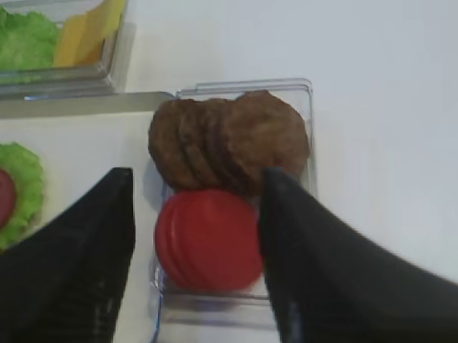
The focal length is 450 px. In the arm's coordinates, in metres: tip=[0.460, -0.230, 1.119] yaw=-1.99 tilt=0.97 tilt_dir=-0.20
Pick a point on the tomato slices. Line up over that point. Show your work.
Tomato slices: pixel (210, 238)
Spot straight below the gripper: (302, 328)
Offset right in the image: about -0.059 m
Offset up in the image: about 0.059 m
Image right, in the arm's axes = (cos(yaw), sin(yaw)) = (cos(-1.99), sin(-1.99)) = (-0.407, -0.913)
Image up, in the arm's axes = (-sin(yaw), cos(yaw)) = (0.913, -0.407)
Move = offset right * image right + offset up * image up = -0.059 * (-0.407, -0.913) + 0.059 * (0.913, -0.407) = (0.078, 0.030) m
Target = tip + move = (0.460, -0.230) + (0.078, 0.030) = (0.538, -0.200) m
Length of the move = sqrt(0.078^2 + 0.030^2) = 0.084 m
Lined up before moving (within 0.02 m)? 0.084 >= 0.02, so no
